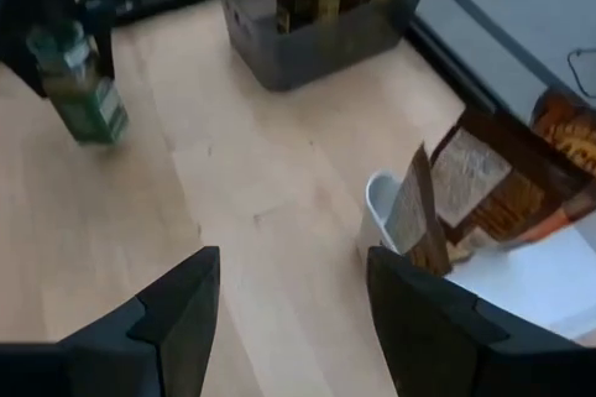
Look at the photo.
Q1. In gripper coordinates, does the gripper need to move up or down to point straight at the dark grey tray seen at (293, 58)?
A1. up

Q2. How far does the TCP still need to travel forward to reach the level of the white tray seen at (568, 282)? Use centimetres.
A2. 17.6 cm

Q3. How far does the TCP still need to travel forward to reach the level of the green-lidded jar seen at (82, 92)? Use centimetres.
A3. 23.6 cm

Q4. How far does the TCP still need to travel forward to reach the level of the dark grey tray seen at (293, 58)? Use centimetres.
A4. 31.6 cm

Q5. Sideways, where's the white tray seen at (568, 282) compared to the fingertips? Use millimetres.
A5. right 237 mm

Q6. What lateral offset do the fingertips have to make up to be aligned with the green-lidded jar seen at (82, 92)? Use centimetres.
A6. left 15.2 cm

